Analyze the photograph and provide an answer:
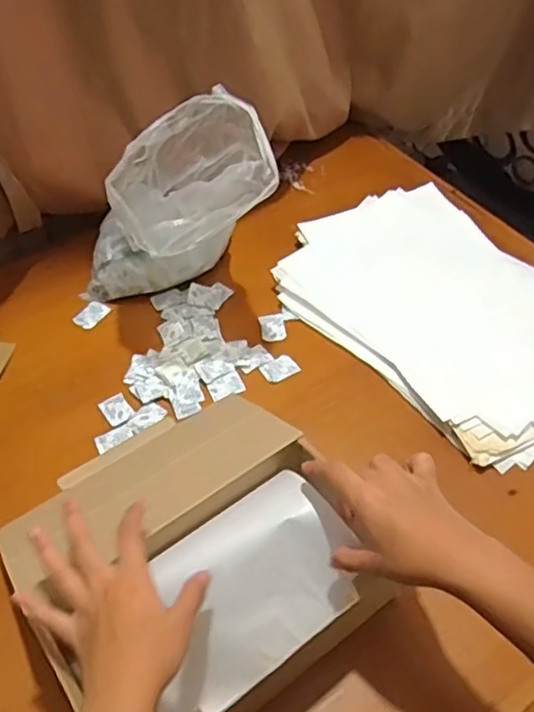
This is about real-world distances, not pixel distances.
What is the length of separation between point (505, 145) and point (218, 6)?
1.47 m

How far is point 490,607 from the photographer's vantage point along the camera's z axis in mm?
403

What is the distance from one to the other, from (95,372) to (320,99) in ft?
1.69

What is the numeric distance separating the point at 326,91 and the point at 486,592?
2.483 feet

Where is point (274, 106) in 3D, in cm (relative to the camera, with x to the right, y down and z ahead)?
(0.9, -31.8, 82.5)

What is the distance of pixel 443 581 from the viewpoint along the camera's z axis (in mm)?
420

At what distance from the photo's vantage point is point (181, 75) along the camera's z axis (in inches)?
29.96

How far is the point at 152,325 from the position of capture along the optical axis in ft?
2.58

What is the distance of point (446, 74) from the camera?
1.03 m

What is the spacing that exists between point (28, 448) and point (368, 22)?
723 mm

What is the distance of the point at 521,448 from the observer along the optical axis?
663 millimetres

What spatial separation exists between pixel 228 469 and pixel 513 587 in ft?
0.81

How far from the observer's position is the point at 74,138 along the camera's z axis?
791mm

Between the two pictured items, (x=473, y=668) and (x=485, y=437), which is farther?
(x=485, y=437)

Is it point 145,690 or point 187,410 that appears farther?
point 187,410

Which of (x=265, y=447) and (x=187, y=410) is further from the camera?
(x=187, y=410)

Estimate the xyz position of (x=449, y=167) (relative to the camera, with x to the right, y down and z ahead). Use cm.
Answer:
(59.5, -61.5, 211.6)

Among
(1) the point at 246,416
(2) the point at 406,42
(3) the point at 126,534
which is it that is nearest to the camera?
(3) the point at 126,534

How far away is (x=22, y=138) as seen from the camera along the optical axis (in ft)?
2.41

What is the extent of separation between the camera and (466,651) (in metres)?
0.55

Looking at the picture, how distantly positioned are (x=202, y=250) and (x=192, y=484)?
0.35 meters

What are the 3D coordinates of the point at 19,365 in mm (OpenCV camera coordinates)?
(-290, 11, 748)

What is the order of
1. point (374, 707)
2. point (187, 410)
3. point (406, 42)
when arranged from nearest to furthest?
point (374, 707) → point (187, 410) → point (406, 42)
